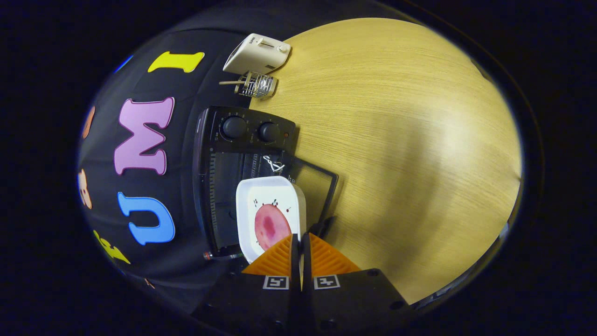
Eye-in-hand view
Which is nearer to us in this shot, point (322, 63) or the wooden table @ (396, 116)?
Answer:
wooden table @ (396, 116)
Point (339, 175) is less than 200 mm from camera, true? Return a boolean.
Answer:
False
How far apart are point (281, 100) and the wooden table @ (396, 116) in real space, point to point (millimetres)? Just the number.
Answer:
271
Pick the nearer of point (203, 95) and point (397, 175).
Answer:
point (397, 175)
